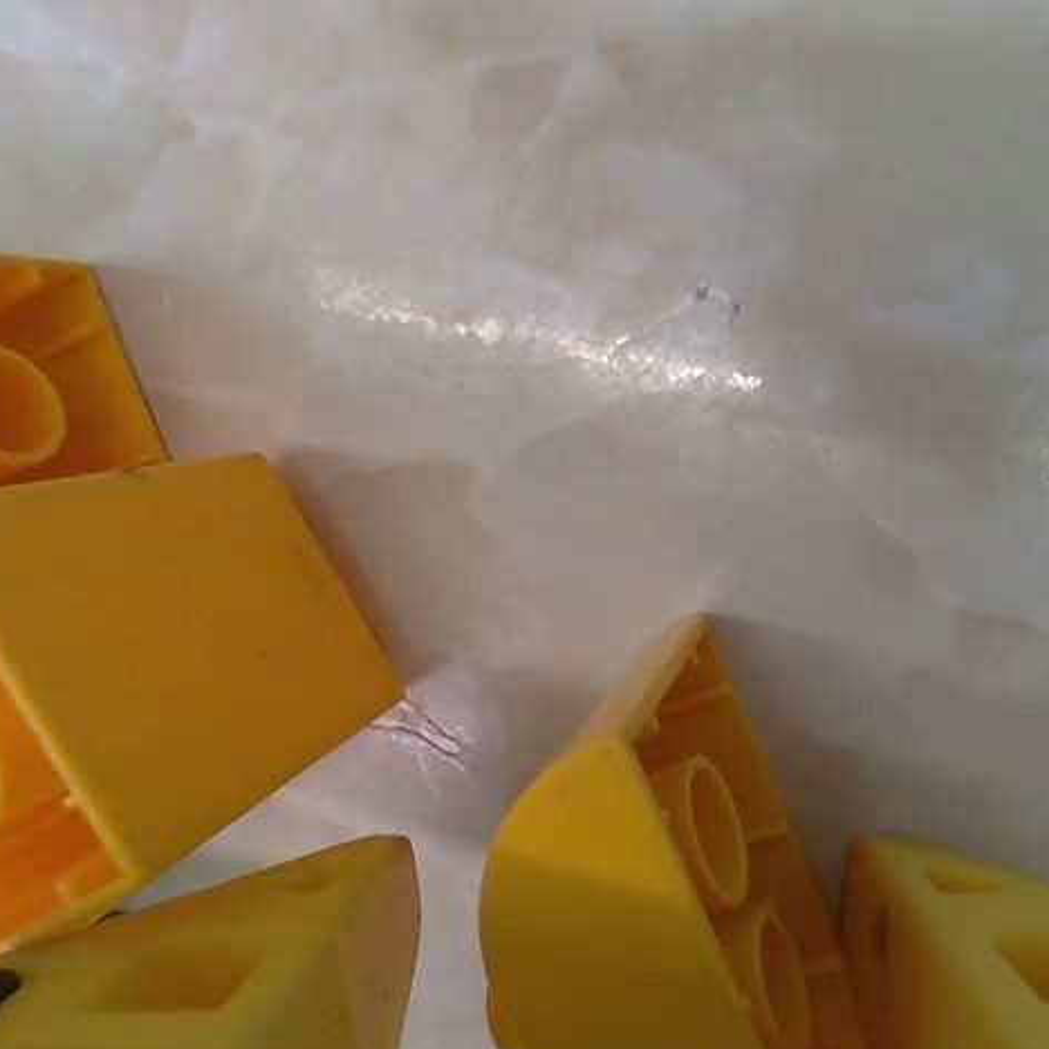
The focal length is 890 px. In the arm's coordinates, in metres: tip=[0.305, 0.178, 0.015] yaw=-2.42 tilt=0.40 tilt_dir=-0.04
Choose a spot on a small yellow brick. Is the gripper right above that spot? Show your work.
Small yellow brick: pixel (626, 944)
Going straight down, the gripper lands at: (631, 880)
Offset right in the picture ≈ 0.007 m
Offset up in the picture ≈ 0.011 m (as if seen from straight overhead; perspective puts the point's pixel below the landing spot)
Picture right, in the arm's axes = (cos(yaw), sin(yaw)) = (cos(-2.42), sin(-2.42)) = (-0.751, -0.661)
Picture up, in the arm's axes = (-sin(yaw), cos(yaw)) = (0.661, -0.751)
Move = offset right × picture right + offset up × picture up = 0.007 × (-0.751, -0.661) + 0.011 × (0.661, -0.751) = (0.002, -0.013) m
Target = tip + move = (0.305, 0.178) + (0.002, -0.013) = (0.307, 0.165) m
Length of the move = √(0.002² + (-0.013)²) = 0.013 m
Lined up (within 0.02 m)? 0.013 < 0.02, so yes
